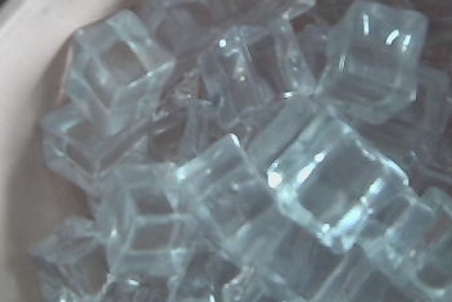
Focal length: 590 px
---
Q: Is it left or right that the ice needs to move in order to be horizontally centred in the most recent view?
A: Left.
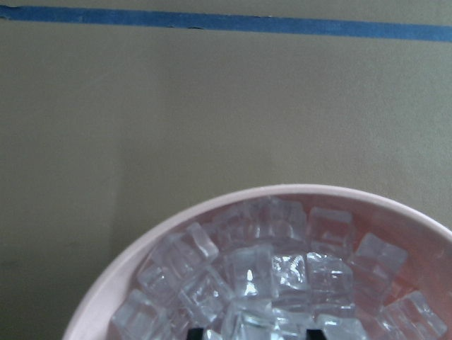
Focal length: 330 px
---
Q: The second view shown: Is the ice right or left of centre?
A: Right.
